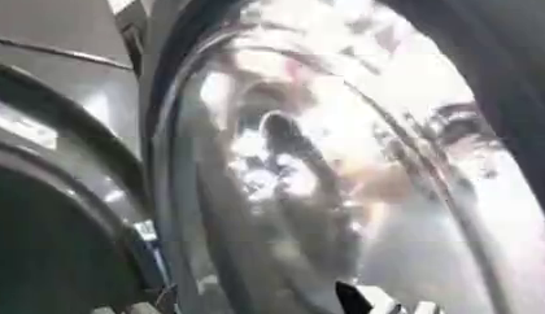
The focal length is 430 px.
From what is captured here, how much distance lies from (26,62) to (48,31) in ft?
0.226

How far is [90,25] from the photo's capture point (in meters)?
0.584

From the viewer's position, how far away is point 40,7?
1.676 ft

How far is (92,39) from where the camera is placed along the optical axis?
0.577 m

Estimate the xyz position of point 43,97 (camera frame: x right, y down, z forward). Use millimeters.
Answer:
(-244, -63, 441)

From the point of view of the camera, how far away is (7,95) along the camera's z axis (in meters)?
0.412

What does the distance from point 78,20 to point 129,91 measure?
112mm

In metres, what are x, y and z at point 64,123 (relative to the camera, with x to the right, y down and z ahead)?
(-0.227, -0.036, 0.451)

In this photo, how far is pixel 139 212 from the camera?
0.503 metres

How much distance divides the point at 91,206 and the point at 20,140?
0.341 feet

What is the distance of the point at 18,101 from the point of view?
42.1 centimetres

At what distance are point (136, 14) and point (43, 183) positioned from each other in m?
0.374

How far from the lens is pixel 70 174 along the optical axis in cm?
45.9

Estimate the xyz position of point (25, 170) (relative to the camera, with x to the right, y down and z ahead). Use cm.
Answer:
(-26.1, 1.4, 42.9)

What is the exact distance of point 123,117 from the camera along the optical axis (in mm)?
578

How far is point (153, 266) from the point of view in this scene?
496 mm
